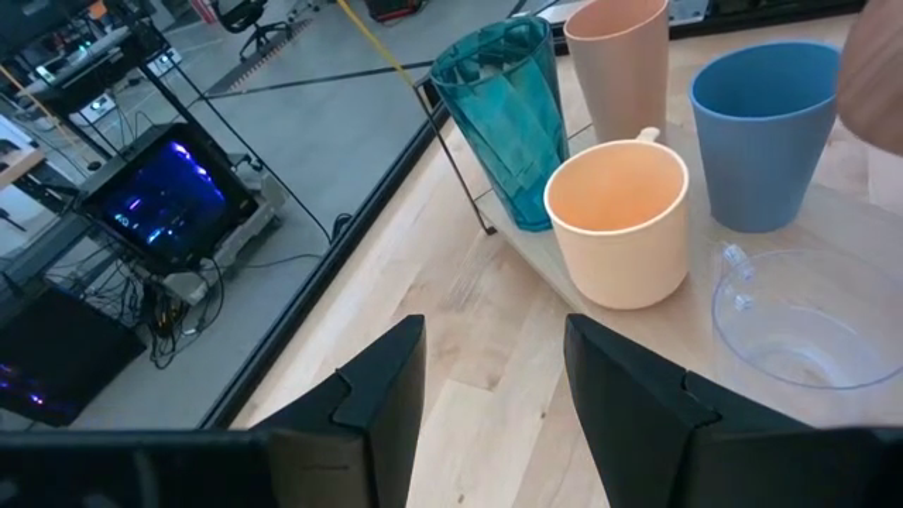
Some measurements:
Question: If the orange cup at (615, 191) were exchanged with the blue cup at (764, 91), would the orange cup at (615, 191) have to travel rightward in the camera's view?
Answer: Yes.

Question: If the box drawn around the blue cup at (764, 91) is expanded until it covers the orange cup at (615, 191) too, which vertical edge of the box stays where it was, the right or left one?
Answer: Right.

